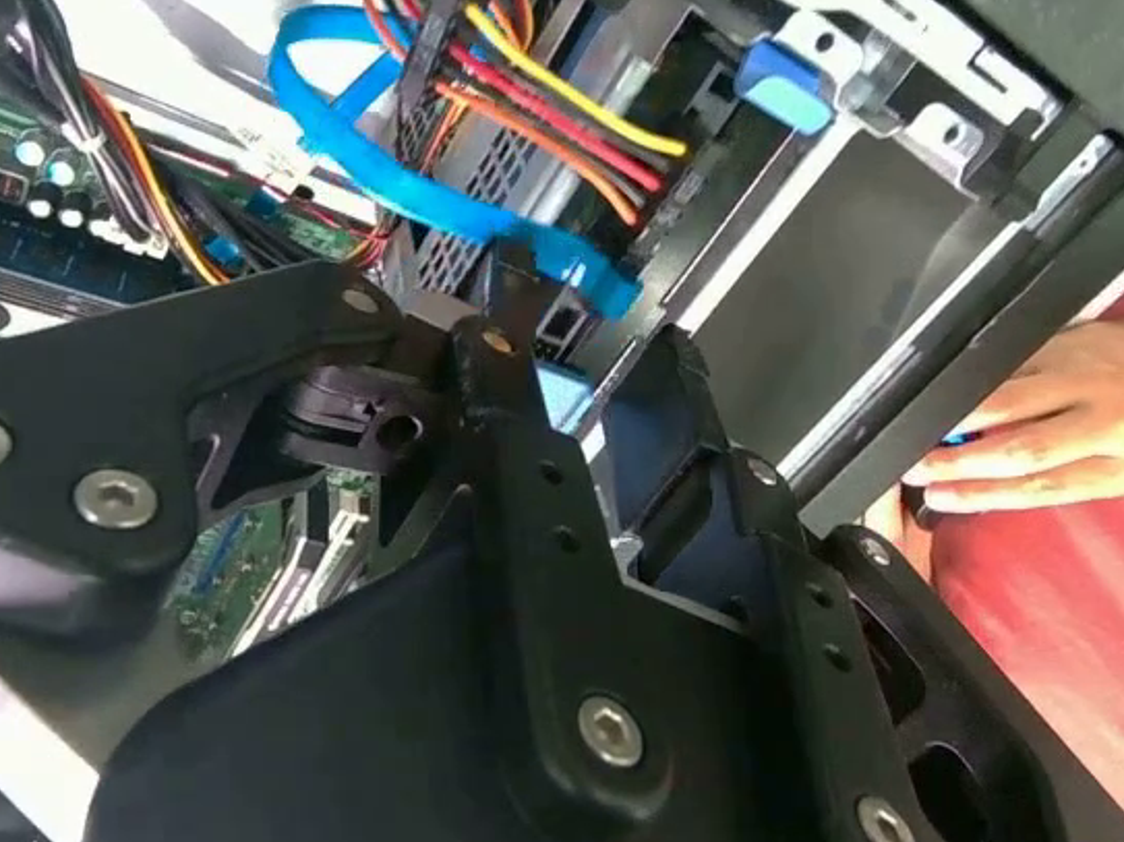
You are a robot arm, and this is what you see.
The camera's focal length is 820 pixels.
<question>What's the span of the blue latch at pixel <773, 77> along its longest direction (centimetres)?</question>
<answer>1.8 cm.</answer>
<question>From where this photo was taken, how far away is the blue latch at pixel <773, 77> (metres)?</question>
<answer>0.135 m.</answer>
